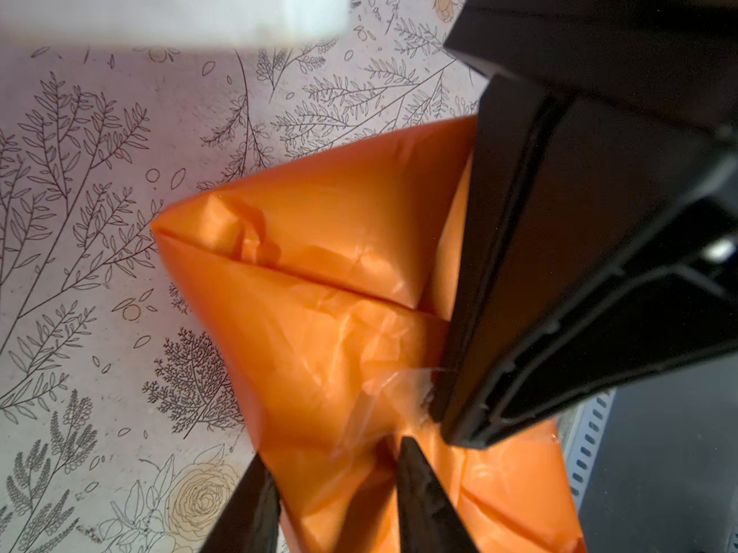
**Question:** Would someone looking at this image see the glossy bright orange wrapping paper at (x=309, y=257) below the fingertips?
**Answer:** No.

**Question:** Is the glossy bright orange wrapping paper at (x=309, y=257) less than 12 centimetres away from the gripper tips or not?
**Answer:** Yes.

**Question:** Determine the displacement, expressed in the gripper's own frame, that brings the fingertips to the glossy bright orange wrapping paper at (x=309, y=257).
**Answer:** 0.7 centimetres left, 4.9 centimetres up and 0.6 centimetres forward.

